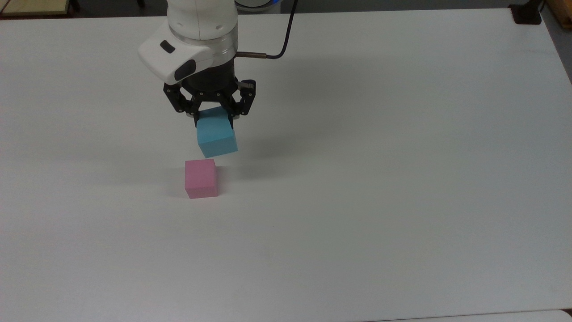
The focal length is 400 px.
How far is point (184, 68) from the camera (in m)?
0.493
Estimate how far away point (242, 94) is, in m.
0.620
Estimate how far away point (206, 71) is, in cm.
53.7
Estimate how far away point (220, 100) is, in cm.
61.7
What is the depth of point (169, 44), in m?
0.491
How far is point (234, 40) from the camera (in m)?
0.517
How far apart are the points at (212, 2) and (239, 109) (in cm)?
23.2
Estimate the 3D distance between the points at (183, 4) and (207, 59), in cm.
7.9
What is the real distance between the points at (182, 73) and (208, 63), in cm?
3.7
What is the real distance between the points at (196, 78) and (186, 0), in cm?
13.0
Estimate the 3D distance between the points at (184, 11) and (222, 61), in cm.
8.8
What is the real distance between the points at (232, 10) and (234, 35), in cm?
3.5
